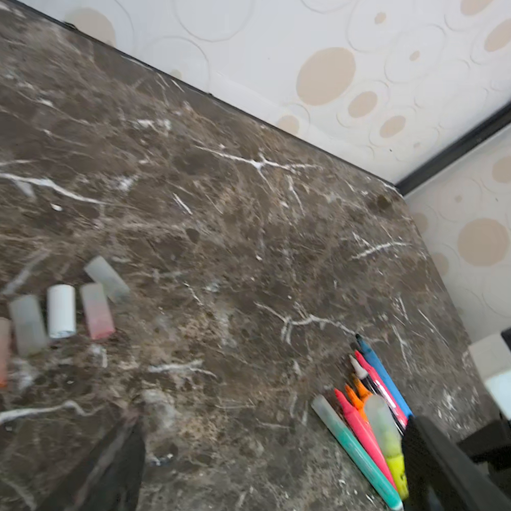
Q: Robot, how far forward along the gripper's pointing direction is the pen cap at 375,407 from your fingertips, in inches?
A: About 8.1 in
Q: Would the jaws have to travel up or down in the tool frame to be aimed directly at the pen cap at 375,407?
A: Down
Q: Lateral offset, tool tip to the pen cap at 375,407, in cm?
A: Right by 11.6 cm
